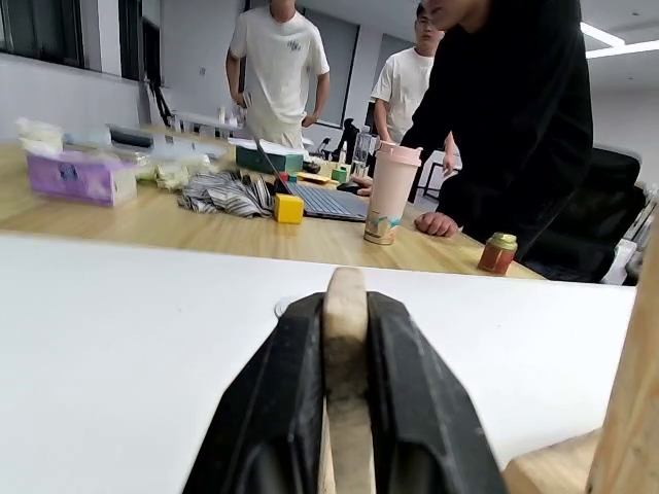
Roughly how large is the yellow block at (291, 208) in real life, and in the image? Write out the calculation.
Real size ≈ 5.0 cm
Edge pixels: (275, 208), (303, 208)
Apparent size = 303 - 275 = 28 px
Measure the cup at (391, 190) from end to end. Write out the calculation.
Real size ≈ 16.9 cm
Edge pixels: (379, 244), (401, 147)
Apparent size = √((401 - 379)² + (244 - 147)²) = 99 px
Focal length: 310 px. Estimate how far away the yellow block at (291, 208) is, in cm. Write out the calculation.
Depth = focal length · real size / apparent size = 310 · 5.0 / 28 = 55.4 cm
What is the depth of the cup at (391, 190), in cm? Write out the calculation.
Depth = focal length · real size / apparent size = 310 · 16.9 / 99 = 52.9 cm
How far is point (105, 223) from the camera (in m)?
0.408
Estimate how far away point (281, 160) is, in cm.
92.7
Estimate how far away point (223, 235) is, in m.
0.449
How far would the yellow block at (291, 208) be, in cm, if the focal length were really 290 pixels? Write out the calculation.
Depth = focal length · real size / apparent size = 290 · 5.0 / 28 = 51.8 cm
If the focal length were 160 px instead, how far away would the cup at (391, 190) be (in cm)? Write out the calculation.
Depth = focal length · real size / apparent size = 160 · 16.9 / 99 = 27.3 cm
